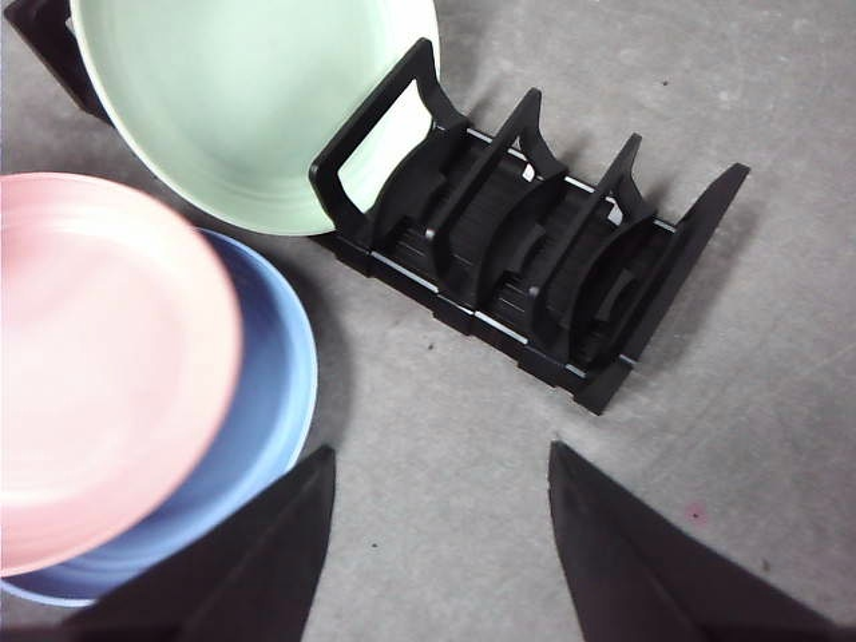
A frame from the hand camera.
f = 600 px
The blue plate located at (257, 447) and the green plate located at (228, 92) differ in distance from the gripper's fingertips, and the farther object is the green plate.
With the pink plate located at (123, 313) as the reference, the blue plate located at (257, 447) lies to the right in the picture.
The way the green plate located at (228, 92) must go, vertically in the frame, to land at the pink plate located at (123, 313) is down.
